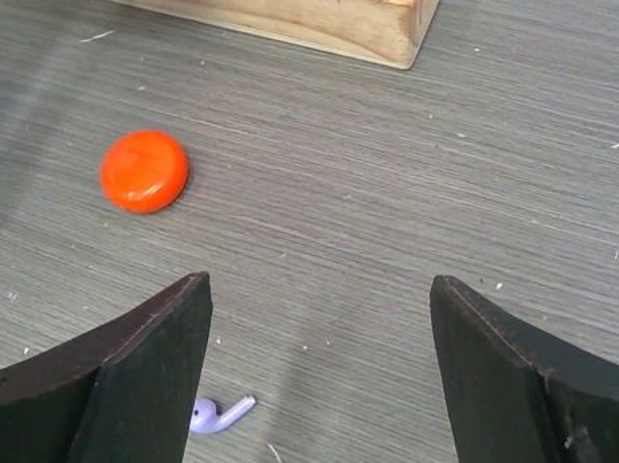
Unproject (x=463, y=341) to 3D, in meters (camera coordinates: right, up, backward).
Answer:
(0.034, -0.024, -0.115)

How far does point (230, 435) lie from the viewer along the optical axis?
0.252 meters

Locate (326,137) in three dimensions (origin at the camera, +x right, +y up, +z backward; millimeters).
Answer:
(11, 55, -310)

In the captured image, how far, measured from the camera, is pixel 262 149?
0.312 meters

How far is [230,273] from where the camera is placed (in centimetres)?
28.4

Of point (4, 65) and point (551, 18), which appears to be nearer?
point (551, 18)

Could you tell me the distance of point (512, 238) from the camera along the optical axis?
0.273 m

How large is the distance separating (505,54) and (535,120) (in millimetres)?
50

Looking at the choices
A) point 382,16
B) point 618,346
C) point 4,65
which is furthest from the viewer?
point 4,65

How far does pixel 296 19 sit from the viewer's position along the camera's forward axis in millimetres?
318

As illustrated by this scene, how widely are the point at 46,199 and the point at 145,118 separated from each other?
0.249ft

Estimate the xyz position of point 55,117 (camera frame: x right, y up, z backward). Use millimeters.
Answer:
(-162, 73, -340)

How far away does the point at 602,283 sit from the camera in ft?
0.845

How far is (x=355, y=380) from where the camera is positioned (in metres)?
0.255

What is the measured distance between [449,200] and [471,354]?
0.188 m

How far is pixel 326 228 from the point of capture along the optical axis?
0.288 meters

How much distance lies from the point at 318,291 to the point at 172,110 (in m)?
0.151

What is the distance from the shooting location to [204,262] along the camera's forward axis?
0.948ft

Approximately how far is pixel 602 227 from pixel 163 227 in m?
0.237

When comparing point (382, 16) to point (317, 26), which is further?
point (317, 26)

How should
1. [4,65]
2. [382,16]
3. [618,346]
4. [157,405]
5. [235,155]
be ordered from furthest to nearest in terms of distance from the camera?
1. [4,65]
2. [235,155]
3. [382,16]
4. [618,346]
5. [157,405]

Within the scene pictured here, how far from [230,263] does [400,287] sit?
9.2 centimetres

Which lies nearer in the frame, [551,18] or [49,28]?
[551,18]
